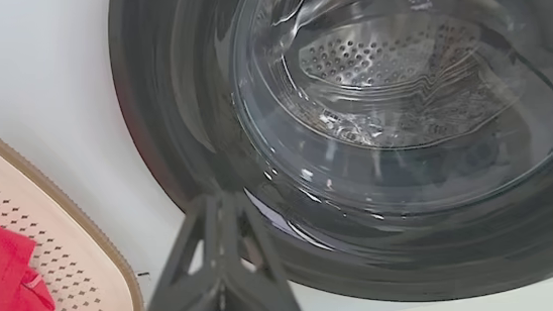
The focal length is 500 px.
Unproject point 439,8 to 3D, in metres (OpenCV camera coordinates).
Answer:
(0.131, -0.120, 0.410)

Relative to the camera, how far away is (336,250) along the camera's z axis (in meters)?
0.502

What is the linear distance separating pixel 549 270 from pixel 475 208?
0.272 ft

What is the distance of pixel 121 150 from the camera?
1.650 feet

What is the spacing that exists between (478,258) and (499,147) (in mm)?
107

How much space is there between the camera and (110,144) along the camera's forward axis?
501 millimetres

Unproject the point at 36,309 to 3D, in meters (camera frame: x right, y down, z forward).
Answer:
(-0.254, 0.164, 0.504)

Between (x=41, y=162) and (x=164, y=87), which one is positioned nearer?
(x=164, y=87)

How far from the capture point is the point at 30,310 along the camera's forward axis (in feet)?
1.623

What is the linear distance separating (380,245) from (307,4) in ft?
0.794

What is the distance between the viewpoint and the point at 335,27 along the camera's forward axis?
1.408 ft

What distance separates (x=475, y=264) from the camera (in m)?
0.486

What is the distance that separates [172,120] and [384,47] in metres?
0.197

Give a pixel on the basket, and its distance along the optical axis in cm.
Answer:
(87, 272), 52.6 cm

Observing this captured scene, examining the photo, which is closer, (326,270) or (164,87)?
(164,87)

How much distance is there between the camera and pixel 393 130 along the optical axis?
0.481m

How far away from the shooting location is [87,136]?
0.499 m
